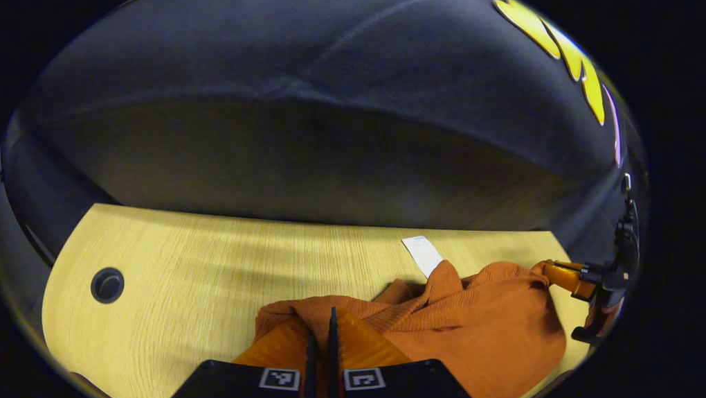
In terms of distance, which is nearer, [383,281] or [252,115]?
[252,115]

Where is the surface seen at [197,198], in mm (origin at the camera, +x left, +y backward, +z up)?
(178, -211, 5)

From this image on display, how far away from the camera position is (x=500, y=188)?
0.849 ft

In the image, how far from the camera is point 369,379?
0.052 metres

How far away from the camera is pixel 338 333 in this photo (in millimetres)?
95

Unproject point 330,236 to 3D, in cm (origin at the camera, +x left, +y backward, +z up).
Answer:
(2.9, -28.0, -5.5)

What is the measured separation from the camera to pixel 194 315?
0.468 ft

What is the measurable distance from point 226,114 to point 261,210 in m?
0.139

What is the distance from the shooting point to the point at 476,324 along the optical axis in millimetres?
188

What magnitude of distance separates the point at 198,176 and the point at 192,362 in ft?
0.686

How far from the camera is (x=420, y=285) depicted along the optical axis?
0.808 ft

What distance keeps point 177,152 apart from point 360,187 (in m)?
0.190

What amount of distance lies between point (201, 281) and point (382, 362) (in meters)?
0.204

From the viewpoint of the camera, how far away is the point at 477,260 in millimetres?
309

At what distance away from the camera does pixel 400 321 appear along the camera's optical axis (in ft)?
0.537

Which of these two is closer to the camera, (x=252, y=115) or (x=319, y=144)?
(x=252, y=115)
